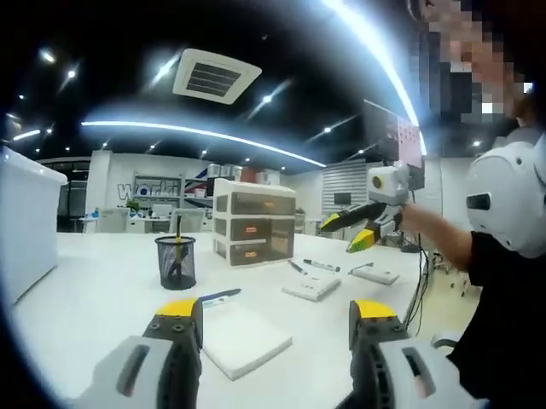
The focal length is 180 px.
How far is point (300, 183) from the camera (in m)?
6.420
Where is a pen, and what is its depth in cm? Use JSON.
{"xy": [330, 267], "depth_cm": 48.4}
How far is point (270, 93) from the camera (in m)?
2.393
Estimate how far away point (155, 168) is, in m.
4.281
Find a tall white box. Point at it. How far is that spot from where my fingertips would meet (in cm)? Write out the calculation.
Where the fingertips would meet: at (272, 286), depth ≈ 12.4 cm
Tall white box: at (252, 215), depth ≈ 49.3 cm
Forward = object depth − fingertip depth = 49.3 − 12.4 = 36.9 cm
Right of the fingertips ≈ -6.2 cm
Down from the fingertips ≈ -5.5 cm
Distance = √(forward² + right² + down²) = √(36.9² + (-6.2)² + (-5.5)²) = 37.8 cm
